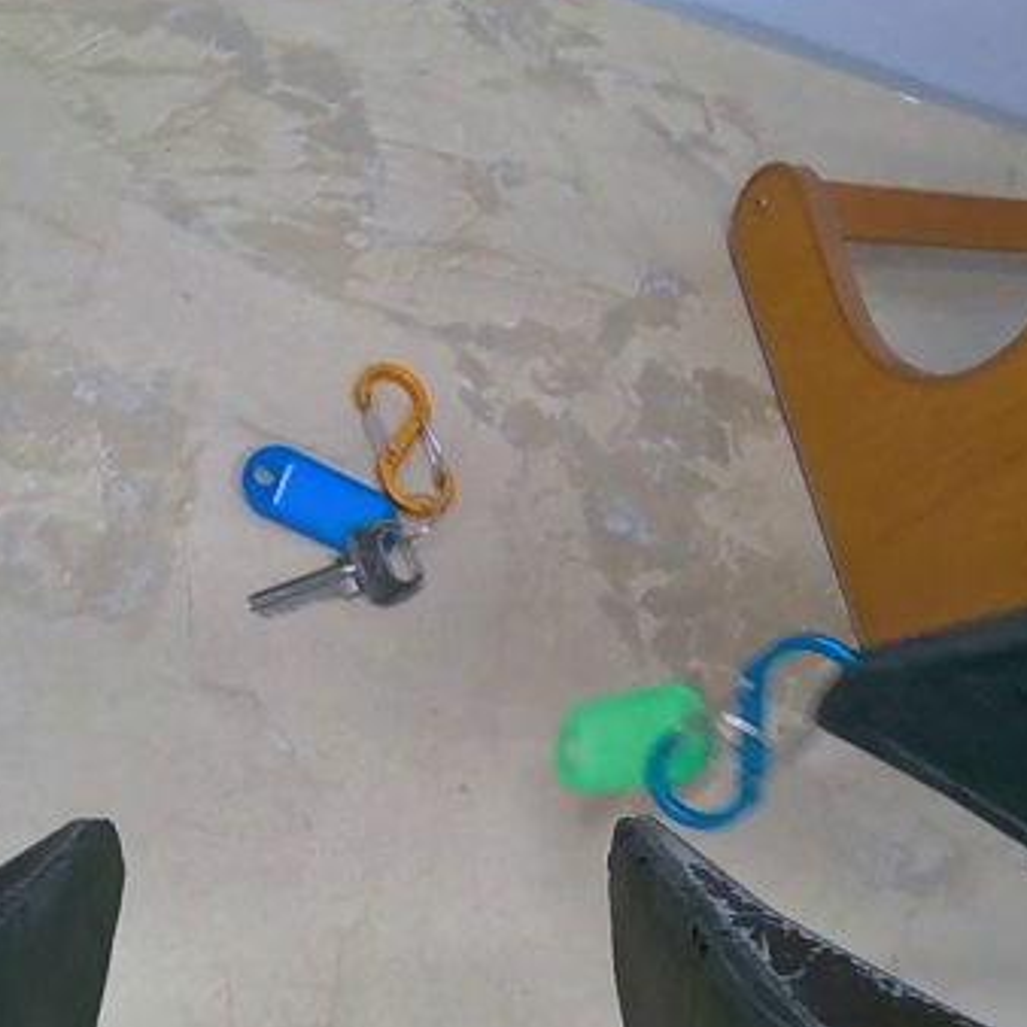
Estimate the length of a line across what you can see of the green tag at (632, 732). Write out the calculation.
Actual size: about 2.8 cm
Endpoints: (628, 691), (638, 785)
Size in the image = sqrt((638 - 628)^2 + (785 - 691)^2) = 95 px
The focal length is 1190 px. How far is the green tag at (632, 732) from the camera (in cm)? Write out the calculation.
Distance = focal length * actual size / size in the image = 1190 * 2.8 / 95 = 35.1 cm
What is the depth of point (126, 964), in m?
0.28
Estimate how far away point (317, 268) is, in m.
0.37
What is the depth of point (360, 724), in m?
0.33
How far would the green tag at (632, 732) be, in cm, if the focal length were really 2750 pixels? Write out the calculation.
Distance = focal length * actual size / size in the image = 2750 * 2.8 / 95 = 81.1 cm
